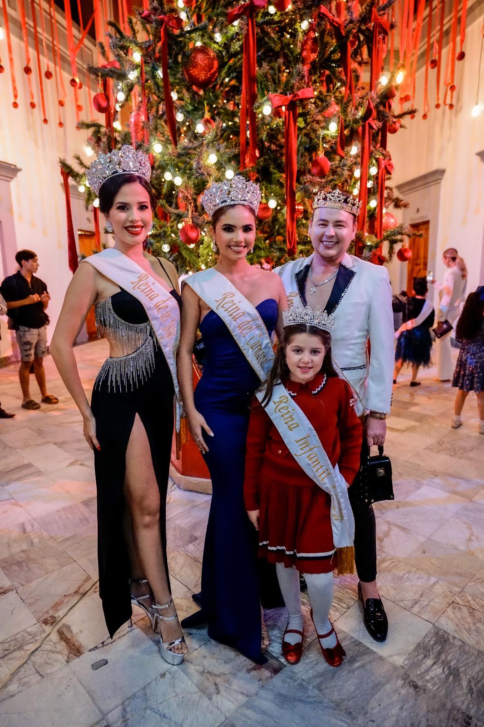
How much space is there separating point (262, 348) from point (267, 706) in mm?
1084

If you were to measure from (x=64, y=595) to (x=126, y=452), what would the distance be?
2.92 feet

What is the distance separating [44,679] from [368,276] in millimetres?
1709

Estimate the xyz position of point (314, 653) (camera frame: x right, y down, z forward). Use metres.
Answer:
(0.25, 1.00, 1.42)

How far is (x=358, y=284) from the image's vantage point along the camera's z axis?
1.38 meters

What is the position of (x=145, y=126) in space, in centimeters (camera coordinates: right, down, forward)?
(-57, -140, 243)

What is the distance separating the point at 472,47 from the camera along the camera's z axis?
5.67 m

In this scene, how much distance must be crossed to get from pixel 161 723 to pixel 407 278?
820 centimetres

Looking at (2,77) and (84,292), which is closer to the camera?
(84,292)

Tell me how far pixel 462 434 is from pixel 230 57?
3.20 metres

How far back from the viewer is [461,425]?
3.54 m

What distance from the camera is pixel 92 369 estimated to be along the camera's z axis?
5.73 meters

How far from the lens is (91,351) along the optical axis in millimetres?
7109

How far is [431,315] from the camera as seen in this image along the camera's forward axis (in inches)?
181

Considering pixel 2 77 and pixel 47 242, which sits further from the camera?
pixel 47 242

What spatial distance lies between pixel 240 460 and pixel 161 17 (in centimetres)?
223

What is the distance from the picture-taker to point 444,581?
69.0 inches

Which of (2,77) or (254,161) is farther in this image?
(2,77)

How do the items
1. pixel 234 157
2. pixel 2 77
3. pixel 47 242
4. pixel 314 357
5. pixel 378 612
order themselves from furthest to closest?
pixel 47 242
pixel 2 77
pixel 234 157
pixel 378 612
pixel 314 357

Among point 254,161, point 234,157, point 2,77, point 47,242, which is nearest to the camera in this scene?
point 254,161

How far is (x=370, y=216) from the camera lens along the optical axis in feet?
9.53

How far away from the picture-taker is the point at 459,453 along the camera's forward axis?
3.03 metres

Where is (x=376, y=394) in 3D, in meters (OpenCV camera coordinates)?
(0.46, 0.11, 1.39)
